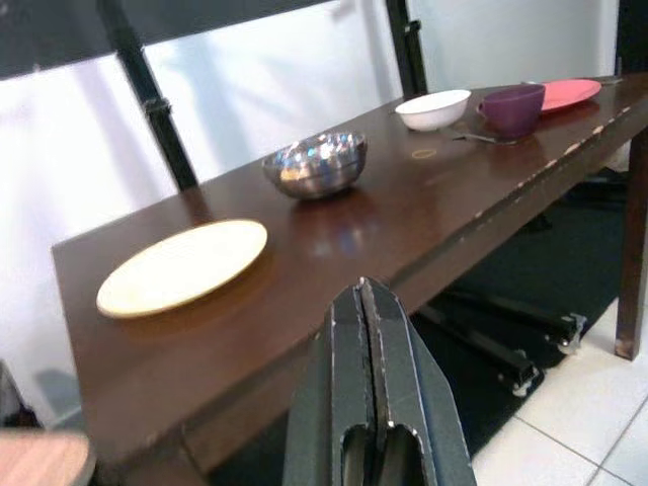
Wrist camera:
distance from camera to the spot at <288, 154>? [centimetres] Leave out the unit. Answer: 68.6
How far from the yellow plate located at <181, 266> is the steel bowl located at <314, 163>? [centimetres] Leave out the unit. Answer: 22.7
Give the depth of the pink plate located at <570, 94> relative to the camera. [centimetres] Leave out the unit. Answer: 72.4
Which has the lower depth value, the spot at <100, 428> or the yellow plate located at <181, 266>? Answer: spot at <100, 428>
